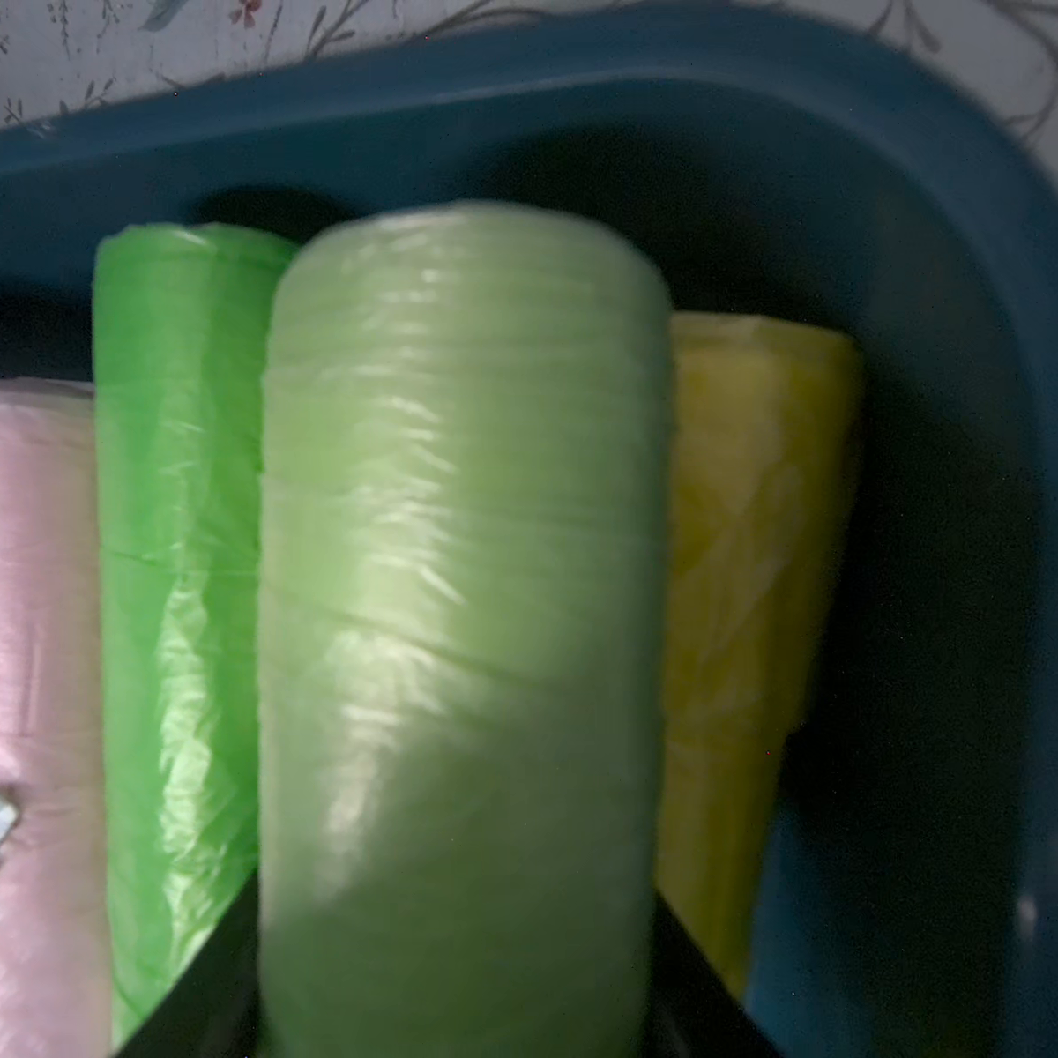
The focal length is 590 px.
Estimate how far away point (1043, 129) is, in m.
0.107
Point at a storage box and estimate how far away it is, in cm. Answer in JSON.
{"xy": [963, 368], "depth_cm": 6.5}
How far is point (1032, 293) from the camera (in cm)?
5.5
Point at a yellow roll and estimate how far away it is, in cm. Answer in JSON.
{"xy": [763, 550], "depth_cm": 8.7}
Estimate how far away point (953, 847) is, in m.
0.069
